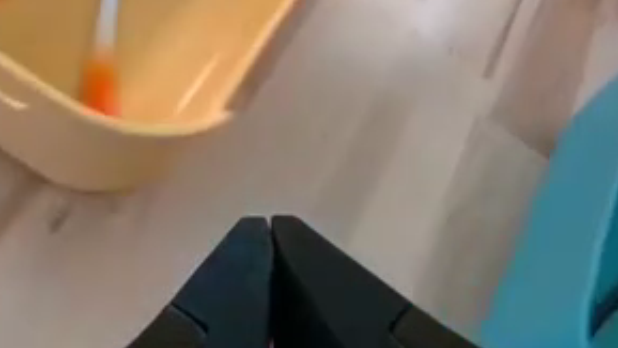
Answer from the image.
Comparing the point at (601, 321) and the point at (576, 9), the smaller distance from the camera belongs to the point at (601, 321).
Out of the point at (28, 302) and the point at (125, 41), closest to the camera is the point at (28, 302).
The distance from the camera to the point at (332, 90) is 30cm.
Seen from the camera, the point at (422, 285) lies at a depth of 28cm.
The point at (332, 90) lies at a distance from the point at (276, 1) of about 5cm.
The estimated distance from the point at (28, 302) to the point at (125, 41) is 11cm.
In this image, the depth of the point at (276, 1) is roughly 30cm.
